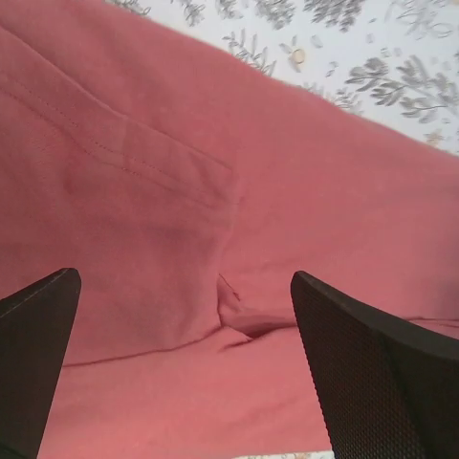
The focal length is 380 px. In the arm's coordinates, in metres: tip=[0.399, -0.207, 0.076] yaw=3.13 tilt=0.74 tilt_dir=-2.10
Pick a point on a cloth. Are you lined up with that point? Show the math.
Cloth: at (50, 147)
Spot straight below the gripper: (139, 241)
Error right in the picture ≈ -0.042 m
Error up in the picture ≈ 0.049 m
Picture right, in the arm's axes = (cos(yaw), sin(yaw)) = (cos(3.13), sin(3.13)) = (-1.000, 0.012)
Picture up, in the arm's axes = (-sin(yaw), cos(yaw)) = (-0.012, -1.000)
Move = error right × picture right + error up × picture up = -0.042 × (-1.000, 0.012) + 0.049 × (-0.012, -1.000) = (0.041, -0.050) m
New position = tip + move = (0.399, -0.207) + (0.041, -0.050) = (0.440, -0.257) m
Distance to move = √(0.041² + (-0.050)²) = 0.065 m
Lined up (within 0.02 m)? 0.065 ≥ 0.02, so no
